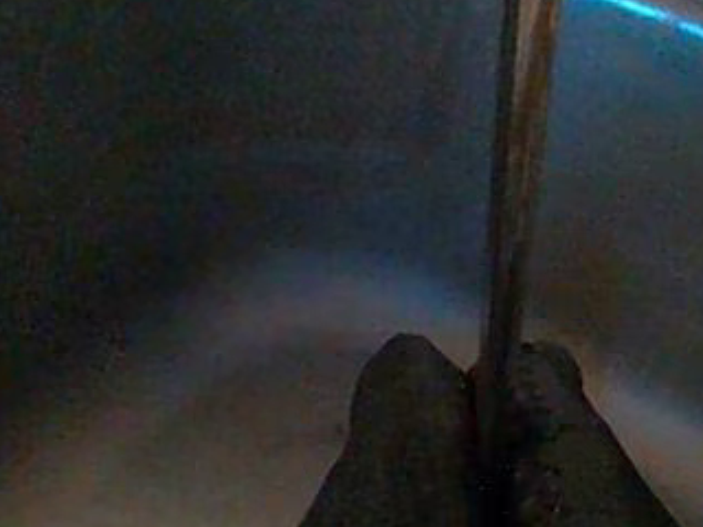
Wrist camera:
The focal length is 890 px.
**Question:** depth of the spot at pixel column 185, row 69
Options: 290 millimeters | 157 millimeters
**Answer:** 290 millimeters

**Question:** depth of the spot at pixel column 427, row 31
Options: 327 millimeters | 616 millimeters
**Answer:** 327 millimeters

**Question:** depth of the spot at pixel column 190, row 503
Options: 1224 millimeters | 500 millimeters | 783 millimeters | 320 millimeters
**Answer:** 320 millimeters

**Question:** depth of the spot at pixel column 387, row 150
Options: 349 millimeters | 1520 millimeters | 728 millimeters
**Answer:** 349 millimeters

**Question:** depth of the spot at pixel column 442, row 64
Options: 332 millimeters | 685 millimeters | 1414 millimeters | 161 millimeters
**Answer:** 332 millimeters

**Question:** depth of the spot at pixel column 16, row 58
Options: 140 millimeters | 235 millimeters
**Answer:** 235 millimeters

